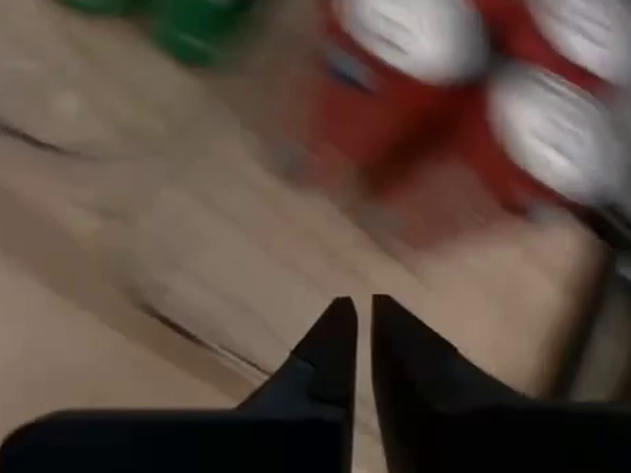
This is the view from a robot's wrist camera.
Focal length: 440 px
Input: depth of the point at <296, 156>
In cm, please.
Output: The camera is 28 cm from the point at <296, 156>.
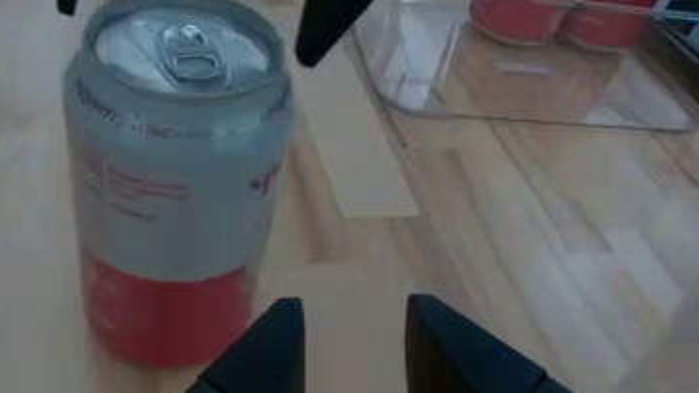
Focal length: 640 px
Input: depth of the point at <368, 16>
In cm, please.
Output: The camera is 46 cm from the point at <368, 16>.
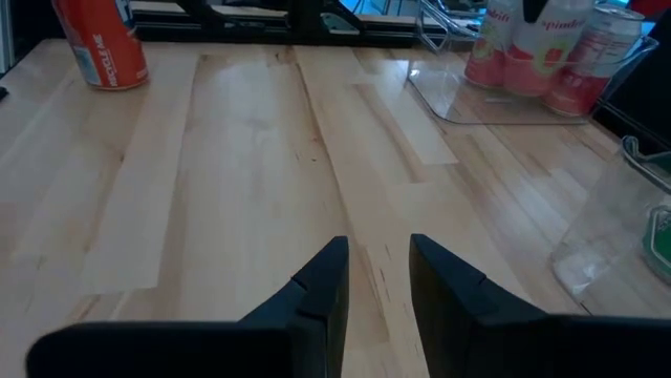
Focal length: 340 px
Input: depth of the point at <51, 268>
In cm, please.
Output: The camera is 22 cm from the point at <51, 268>.
